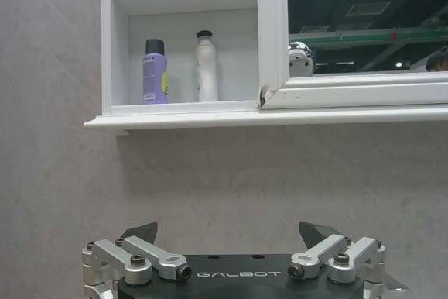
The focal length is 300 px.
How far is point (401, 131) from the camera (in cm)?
56.2
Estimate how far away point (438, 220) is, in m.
0.556
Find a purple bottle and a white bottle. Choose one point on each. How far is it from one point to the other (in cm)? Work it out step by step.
Purple bottle: at (154, 60), depth ≈ 52.4 cm
White bottle: at (206, 49), depth ≈ 55.8 cm
Offset across the image ≈ 9.4 cm
Depth offset = 55.8 - 52.4 = 3.4 cm
Distance = sqrt(offset across the image^2 + depth offset^2) = sqrt(9.4^2 + 3.4^2) = 10.0 cm
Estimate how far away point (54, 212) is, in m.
0.631
